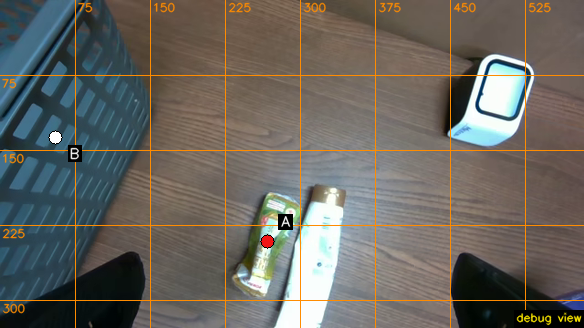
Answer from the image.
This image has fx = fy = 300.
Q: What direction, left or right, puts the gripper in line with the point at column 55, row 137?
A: left
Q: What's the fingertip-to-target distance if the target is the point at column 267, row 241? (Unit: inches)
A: approximately 11.7 inches
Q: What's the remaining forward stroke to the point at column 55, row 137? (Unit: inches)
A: approximately 6.1 inches
